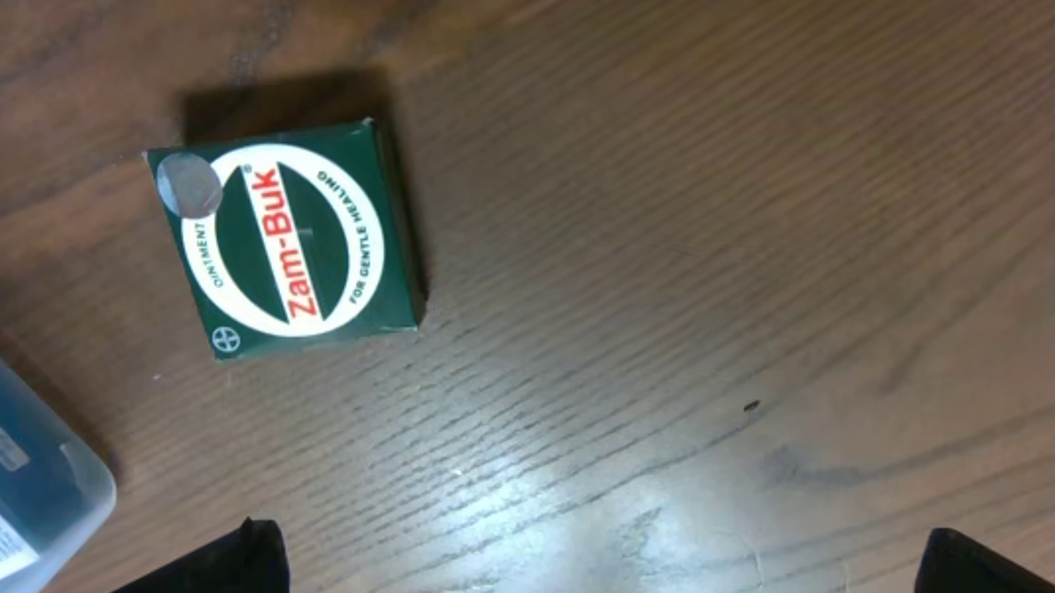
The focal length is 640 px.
is the small box at column 294, row 249 thinner than 3 cm across
True or false?
Answer: False
What is the Euclidean distance between the container at column 44, row 479 and the small box at column 294, row 249?
Answer: 11.7 cm
